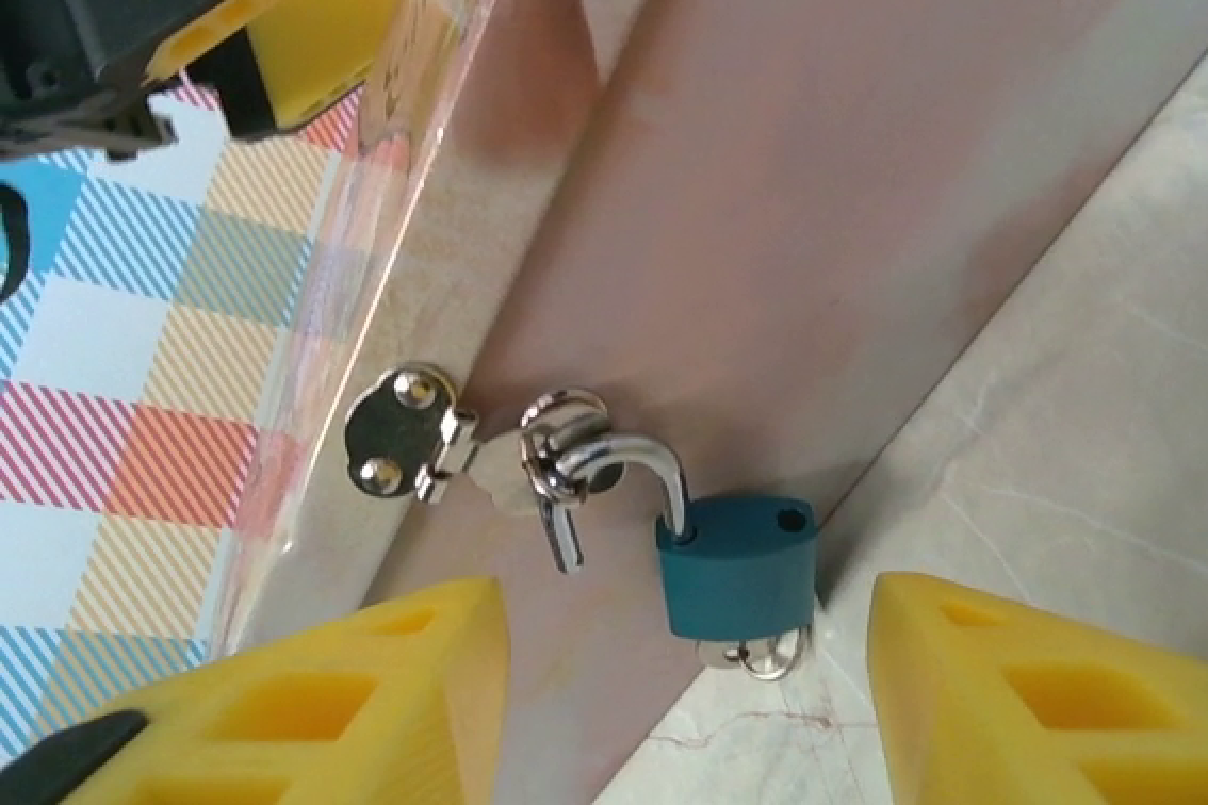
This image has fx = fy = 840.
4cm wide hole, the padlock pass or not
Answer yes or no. Yes.
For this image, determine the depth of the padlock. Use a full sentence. The padlock is at a depth of 12.8cm.
